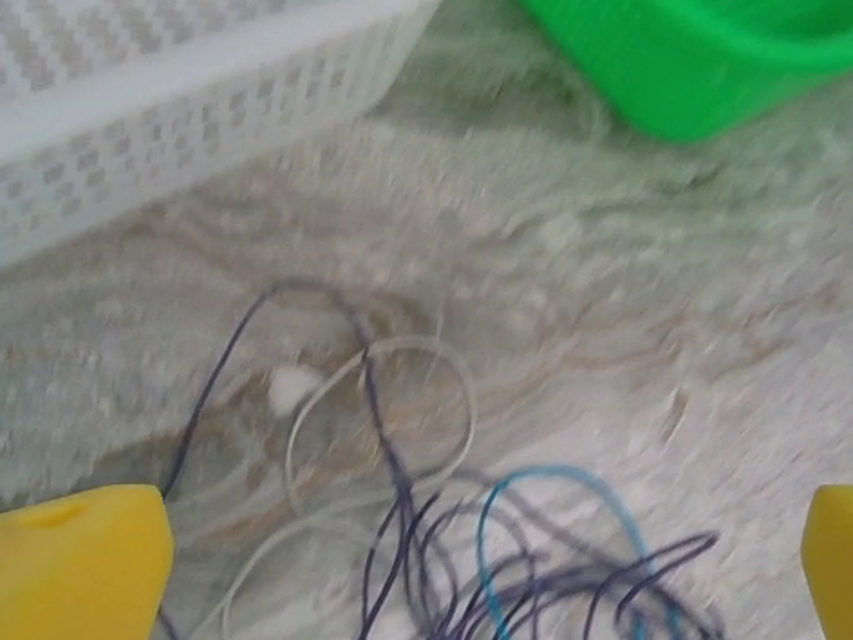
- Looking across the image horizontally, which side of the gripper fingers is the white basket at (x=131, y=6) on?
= left
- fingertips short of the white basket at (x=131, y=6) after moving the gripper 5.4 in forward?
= Yes.
